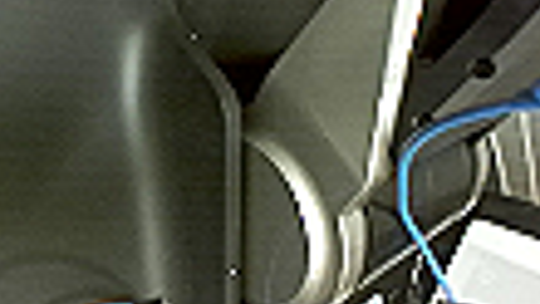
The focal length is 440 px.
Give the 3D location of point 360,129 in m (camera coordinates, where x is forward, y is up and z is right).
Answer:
(0.197, 0.010, 0.039)

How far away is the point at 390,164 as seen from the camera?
20.2 centimetres

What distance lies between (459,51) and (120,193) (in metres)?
0.168

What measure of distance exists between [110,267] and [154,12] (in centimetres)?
13.5

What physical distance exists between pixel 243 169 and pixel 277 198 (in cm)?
2.6

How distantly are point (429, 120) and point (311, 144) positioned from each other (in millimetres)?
51

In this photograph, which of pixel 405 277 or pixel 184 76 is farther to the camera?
pixel 405 277

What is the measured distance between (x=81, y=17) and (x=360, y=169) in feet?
0.478

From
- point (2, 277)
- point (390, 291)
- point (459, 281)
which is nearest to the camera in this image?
point (2, 277)

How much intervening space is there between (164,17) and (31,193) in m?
0.109

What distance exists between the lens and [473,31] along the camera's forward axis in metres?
0.176

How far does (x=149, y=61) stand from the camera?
8.57 inches

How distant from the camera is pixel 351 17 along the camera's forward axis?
19.4 cm

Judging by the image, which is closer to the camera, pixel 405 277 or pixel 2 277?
pixel 2 277

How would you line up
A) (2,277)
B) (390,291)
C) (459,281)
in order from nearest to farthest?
(2,277) → (390,291) → (459,281)

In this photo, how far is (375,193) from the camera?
0.213 m

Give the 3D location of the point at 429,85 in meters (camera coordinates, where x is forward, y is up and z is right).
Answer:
(0.188, 0.027, 0.064)

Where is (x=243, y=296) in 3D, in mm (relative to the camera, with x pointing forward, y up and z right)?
(264, -87, -16)

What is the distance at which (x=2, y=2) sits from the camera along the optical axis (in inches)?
6.79

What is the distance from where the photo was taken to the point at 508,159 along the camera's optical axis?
1713mm

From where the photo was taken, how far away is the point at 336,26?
19.8 centimetres

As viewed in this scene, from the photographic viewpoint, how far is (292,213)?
0.712ft

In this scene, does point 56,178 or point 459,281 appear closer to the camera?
point 56,178
